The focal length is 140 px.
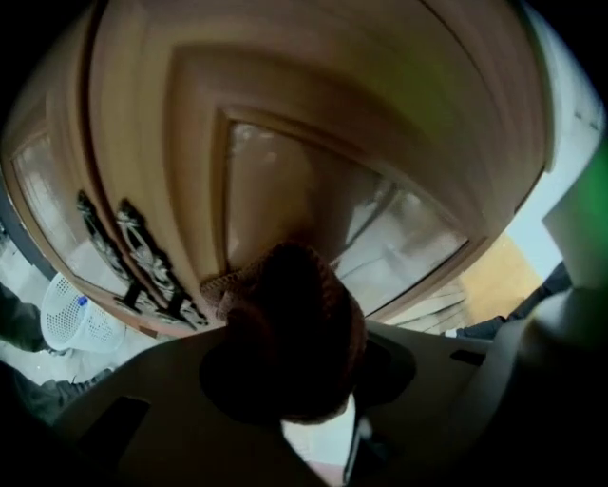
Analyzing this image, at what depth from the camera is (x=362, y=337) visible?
7.5 cm

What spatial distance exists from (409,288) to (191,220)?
21.4cm

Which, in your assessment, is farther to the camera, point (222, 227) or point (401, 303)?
point (401, 303)

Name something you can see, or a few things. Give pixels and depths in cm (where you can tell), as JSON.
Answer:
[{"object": "wooden cabinet door", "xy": [284, 181], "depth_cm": 8.8}, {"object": "brown knitted cloth", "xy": [290, 322]}]

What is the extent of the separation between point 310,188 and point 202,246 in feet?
0.342

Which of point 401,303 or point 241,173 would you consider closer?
point 241,173

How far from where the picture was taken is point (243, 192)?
92 millimetres

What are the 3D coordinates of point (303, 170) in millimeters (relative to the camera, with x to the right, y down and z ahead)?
(0, -46, 83)

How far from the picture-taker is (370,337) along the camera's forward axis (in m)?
0.079

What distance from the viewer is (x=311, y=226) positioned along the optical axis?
10.5 centimetres

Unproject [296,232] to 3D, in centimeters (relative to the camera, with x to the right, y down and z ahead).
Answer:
(-0.5, -1.0, 10.7)

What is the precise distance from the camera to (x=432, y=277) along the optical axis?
11.3cm

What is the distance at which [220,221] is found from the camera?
103mm

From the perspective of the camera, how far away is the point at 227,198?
0.094 meters

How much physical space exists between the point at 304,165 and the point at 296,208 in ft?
0.096

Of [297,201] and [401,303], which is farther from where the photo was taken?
[401,303]

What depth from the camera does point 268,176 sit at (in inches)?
3.36

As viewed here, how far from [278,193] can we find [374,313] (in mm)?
178
